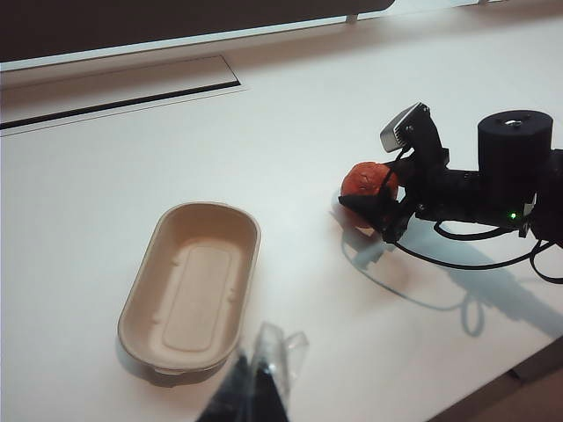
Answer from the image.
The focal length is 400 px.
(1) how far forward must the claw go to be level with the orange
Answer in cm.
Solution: 38.6 cm
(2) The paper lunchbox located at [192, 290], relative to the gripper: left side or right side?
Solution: left
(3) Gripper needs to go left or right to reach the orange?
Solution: right
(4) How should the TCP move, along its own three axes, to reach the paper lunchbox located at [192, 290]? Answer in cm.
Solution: 10.2 cm to the left / 21.5 cm down / 28.4 cm forward
